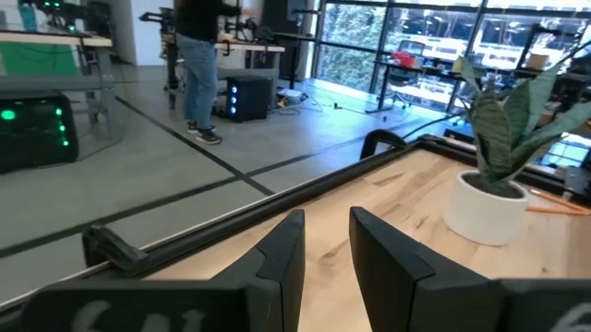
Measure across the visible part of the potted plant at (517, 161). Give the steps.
True size: about 22.1 cm
Edges: (510, 240), (525, 80)
Size in pixels = sqrt((525 - 510)^2 + (240 - 80)^2) = 161 px
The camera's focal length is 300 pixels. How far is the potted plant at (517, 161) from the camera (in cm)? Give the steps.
Distance = focal length * true size / size in pixels = 300 * 22.1 / 161 = 41.2 cm
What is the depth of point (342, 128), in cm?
396.6
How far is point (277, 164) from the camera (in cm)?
271.7
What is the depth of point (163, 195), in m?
2.026
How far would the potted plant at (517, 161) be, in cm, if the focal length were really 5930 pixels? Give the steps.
Distance = focal length * true size / size in pixels = 5930 * 22.1 / 161 = 814.0 cm
